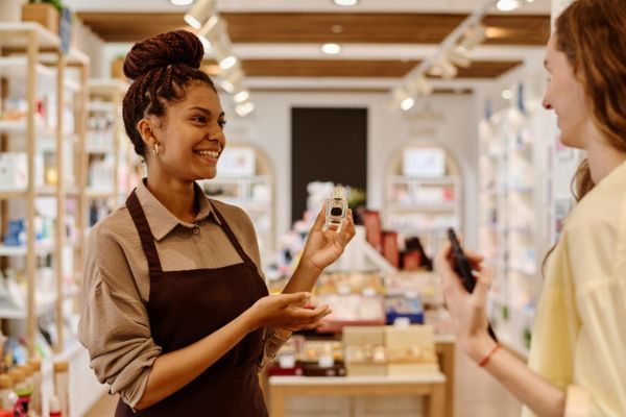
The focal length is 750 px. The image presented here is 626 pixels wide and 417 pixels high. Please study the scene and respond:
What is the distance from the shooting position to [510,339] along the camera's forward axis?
906 centimetres

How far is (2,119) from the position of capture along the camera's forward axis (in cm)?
466

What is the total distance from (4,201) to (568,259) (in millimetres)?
4649

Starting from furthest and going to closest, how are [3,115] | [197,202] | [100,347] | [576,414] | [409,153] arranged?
[409,153]
[3,115]
[197,202]
[100,347]
[576,414]

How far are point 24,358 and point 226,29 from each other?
13.2 feet

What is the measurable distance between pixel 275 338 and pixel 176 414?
14.5 inches

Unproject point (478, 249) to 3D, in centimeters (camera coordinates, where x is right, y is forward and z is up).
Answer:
(247, 1123, -62)

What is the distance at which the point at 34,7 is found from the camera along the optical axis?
4871 mm

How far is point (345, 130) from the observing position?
12.2m

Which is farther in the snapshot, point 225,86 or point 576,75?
point 225,86

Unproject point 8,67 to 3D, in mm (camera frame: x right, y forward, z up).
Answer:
(-1937, 4789, 901)

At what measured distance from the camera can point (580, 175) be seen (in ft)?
4.83

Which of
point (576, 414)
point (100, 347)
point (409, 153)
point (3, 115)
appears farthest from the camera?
point (409, 153)

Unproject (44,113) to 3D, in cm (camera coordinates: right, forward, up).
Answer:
(-180, 504, 64)

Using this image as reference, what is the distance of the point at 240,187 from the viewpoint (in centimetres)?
1236

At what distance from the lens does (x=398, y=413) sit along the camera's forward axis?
4273mm

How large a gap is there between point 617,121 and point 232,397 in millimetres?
1021

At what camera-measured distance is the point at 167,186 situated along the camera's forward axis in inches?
69.9

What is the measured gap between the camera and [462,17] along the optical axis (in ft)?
22.6

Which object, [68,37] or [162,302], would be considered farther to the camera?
[68,37]

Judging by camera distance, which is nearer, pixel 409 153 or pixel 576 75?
pixel 576 75

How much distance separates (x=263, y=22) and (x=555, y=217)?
4.19 metres

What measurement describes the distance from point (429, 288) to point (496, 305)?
17.1 feet
